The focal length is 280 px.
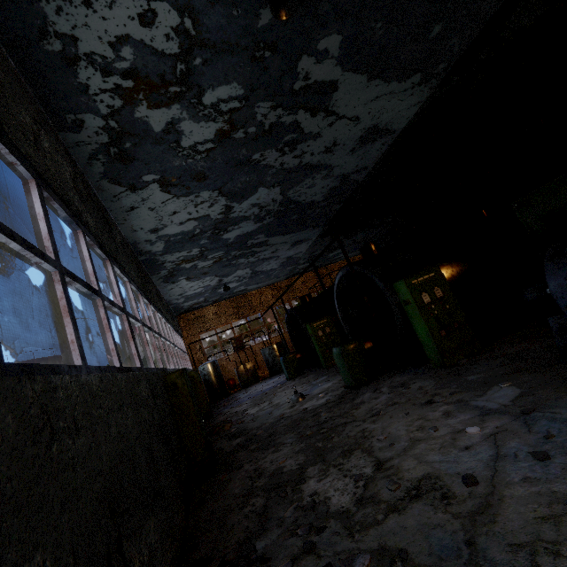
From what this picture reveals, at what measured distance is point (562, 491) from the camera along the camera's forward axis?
2.55m

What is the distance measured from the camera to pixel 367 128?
8.37m

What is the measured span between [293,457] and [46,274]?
16.8ft

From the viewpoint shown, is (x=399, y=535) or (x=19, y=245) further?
(x=399, y=535)

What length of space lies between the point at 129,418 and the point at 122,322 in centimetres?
235

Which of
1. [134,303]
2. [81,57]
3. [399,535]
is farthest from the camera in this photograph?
[134,303]

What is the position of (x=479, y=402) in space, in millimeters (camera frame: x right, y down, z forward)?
(3269, 1985, 4723)

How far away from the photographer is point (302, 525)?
3490mm

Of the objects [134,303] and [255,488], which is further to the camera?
[134,303]

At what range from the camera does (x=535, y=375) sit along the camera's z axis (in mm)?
4871

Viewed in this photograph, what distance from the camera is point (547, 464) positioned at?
9.52 feet

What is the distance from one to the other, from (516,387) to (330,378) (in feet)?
24.8

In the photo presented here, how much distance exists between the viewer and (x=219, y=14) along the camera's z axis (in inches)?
165

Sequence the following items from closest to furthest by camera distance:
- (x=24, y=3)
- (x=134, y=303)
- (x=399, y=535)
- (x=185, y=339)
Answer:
(x=399, y=535), (x=24, y=3), (x=134, y=303), (x=185, y=339)

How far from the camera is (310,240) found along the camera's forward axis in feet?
55.0

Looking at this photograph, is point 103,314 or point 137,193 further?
point 137,193

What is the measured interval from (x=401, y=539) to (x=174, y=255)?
10.9 meters

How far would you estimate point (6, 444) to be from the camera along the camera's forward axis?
1534mm

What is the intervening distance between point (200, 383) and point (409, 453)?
1199 cm

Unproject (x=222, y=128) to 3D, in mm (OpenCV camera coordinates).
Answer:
(-1339, -3410, 6254)

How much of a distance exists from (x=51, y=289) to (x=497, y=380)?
7029 millimetres

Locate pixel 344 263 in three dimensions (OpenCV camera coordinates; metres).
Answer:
(5.75, -1.89, 26.88)

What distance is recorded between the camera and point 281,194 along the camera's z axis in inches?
397
